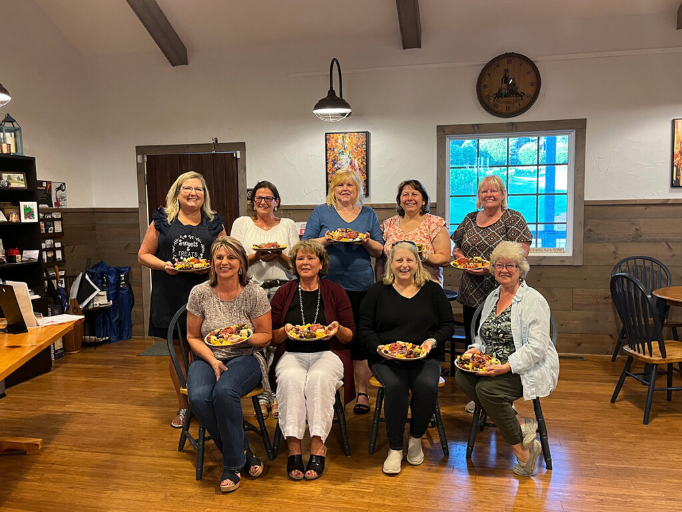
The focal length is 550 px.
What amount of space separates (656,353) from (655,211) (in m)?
1.71

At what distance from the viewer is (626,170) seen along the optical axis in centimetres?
465

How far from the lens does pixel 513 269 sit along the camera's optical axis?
2.67 m

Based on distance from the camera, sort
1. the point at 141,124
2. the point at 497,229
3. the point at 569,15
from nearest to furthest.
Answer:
the point at 497,229
the point at 569,15
the point at 141,124

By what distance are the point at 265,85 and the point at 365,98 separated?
3.21ft

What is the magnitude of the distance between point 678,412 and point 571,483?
1328mm

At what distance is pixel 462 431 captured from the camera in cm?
322

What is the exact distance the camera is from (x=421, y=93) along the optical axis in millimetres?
4930

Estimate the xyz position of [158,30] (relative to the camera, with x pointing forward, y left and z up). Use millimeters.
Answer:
(4883, 1628, 2008)

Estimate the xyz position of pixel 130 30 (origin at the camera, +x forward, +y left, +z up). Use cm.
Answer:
(518, 199, 213)

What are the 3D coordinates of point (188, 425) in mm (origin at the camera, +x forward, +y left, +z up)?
(2969, 824, -918)

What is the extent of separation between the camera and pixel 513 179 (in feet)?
16.3

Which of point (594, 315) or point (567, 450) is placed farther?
point (594, 315)

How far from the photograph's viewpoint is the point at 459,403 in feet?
12.0

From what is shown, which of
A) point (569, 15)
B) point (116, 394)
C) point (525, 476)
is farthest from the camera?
point (569, 15)

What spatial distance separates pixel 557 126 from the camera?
15.4 feet

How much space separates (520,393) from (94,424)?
2529 mm

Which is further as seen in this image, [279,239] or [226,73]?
[226,73]

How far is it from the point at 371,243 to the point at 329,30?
8.80ft

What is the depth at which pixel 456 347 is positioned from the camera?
16.5ft

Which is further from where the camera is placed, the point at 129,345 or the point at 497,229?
the point at 129,345

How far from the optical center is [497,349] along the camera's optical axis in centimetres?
273

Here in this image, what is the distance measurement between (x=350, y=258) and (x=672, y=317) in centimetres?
309
